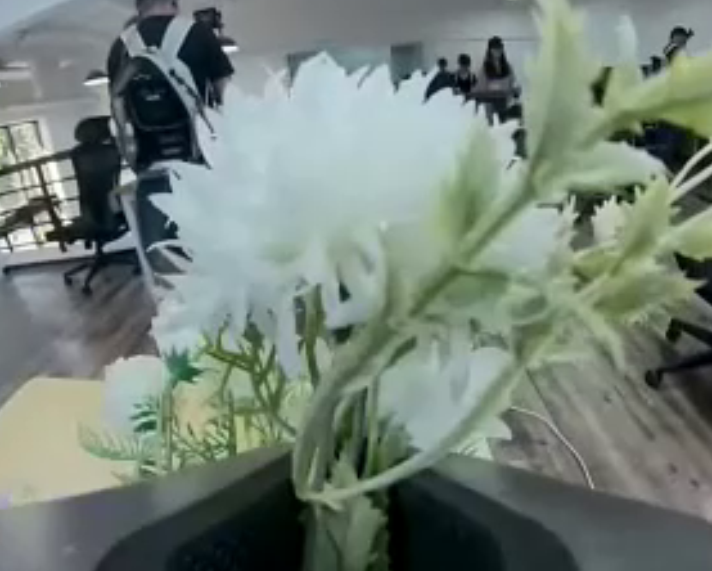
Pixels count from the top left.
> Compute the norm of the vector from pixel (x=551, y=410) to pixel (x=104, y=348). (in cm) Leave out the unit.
220
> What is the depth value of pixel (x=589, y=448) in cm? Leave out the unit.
117
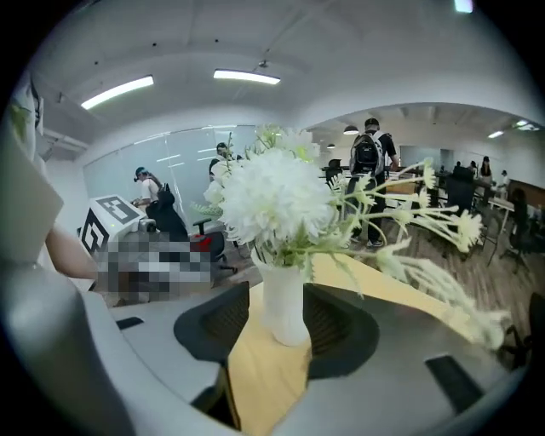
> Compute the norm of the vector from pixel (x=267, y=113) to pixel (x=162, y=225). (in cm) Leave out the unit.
395
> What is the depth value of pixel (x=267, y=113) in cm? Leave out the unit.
318
